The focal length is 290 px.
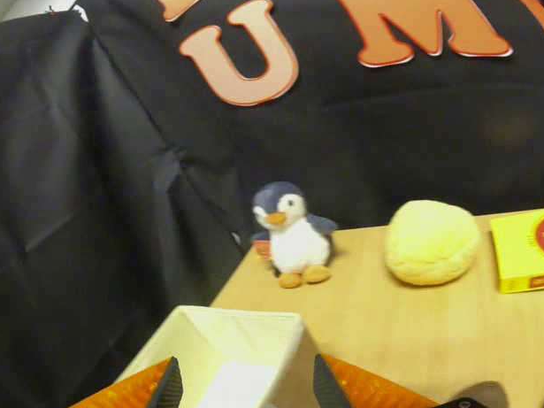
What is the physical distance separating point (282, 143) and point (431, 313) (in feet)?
2.003

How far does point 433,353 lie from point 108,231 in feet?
2.904

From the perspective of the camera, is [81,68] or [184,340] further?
[81,68]

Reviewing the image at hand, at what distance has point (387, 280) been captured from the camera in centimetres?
49.5

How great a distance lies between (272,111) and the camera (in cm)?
75.5

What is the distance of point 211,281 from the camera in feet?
3.372

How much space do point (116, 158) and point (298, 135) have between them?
1.910 feet

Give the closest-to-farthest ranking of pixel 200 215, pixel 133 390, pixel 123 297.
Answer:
pixel 133 390
pixel 123 297
pixel 200 215

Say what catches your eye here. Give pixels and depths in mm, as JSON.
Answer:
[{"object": "plush penguin", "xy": [294, 235], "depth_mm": 565}, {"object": "open cream storage box", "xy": [236, 337], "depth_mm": 345}, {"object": "wooden table", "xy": [448, 337], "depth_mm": 325}]

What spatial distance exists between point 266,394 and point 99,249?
2.458 ft

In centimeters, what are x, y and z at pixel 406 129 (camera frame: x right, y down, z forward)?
(31.0, -20.5, 60.4)

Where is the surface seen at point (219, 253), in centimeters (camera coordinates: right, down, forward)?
(-19.1, 20.7, 103.9)

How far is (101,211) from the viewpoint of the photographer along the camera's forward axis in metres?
0.779

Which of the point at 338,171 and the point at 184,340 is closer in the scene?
the point at 184,340

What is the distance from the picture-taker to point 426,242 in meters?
0.405

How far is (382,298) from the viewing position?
18.03 inches

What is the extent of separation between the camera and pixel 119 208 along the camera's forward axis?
856mm

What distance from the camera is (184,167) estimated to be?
3.176 feet
